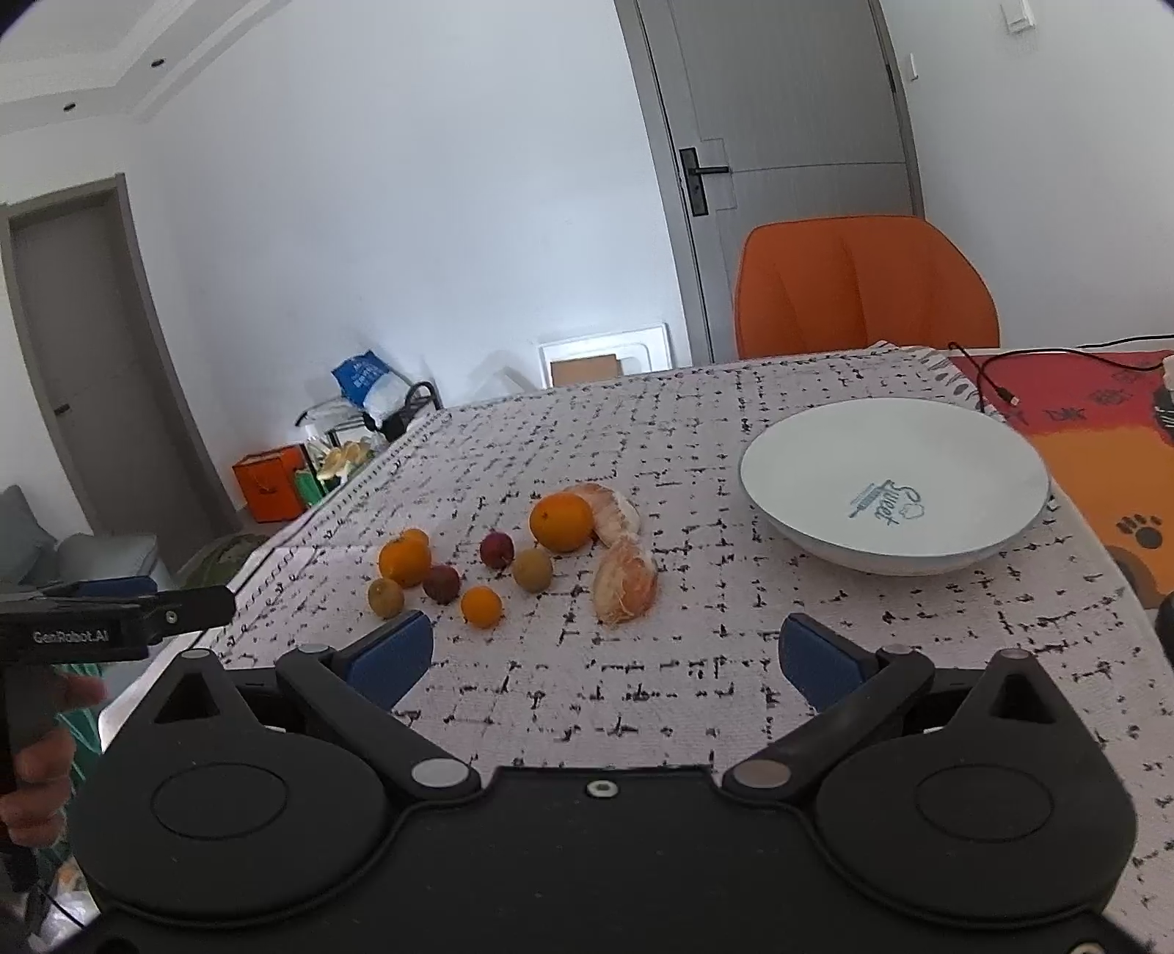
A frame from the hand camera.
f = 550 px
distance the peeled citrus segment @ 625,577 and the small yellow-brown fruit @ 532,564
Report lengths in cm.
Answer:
6.4 centimeters
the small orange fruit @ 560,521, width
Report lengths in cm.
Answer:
4.2 centimeters
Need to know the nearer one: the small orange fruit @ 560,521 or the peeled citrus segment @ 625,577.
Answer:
the peeled citrus segment
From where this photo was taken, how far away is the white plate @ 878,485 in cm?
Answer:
34.7 centimeters
